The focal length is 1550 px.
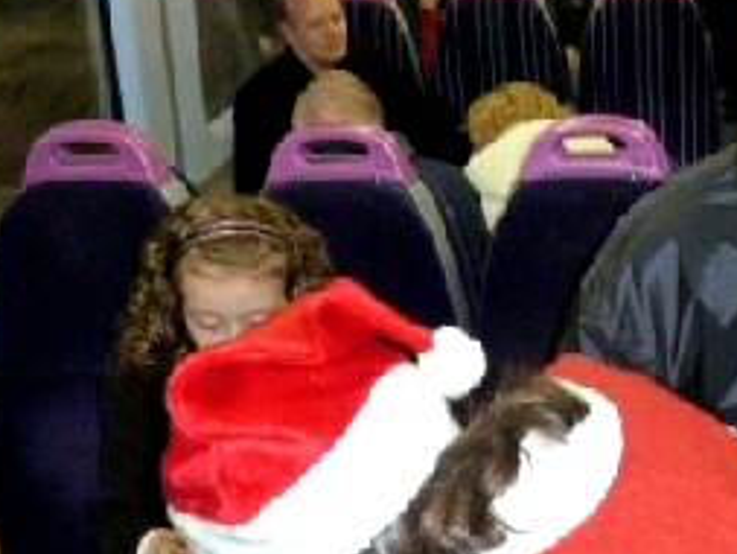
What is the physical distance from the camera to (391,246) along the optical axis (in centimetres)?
296

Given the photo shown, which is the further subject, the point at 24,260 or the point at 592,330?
the point at 24,260

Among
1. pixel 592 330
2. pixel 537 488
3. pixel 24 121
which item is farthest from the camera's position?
pixel 24 121

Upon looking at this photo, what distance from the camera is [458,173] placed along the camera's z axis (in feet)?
12.0

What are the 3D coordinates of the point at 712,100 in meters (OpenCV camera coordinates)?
(1.28, -0.66, 5.76)

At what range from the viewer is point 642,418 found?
1.16 meters

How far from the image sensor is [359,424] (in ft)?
3.73

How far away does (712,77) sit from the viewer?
572 cm

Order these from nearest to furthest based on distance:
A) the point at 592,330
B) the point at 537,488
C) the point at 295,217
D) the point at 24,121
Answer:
1. the point at 537,488
2. the point at 592,330
3. the point at 295,217
4. the point at 24,121

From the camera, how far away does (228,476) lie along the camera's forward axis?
117 cm

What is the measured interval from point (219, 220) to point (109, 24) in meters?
2.33

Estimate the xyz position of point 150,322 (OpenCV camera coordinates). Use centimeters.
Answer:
(-35, 8, 259)

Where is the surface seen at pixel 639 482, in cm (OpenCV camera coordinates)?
(19, 15, 109)

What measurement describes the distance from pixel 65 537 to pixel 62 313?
0.42 metres

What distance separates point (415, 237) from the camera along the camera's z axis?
9.67 feet

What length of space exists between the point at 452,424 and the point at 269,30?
19.9 feet

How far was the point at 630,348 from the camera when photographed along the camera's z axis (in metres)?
1.82

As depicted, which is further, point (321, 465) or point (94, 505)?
point (94, 505)

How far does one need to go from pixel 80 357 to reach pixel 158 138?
2049 mm

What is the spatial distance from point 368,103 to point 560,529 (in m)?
3.21

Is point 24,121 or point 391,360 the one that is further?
point 24,121

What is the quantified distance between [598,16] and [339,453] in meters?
4.78

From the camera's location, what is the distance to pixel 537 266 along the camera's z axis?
2971mm
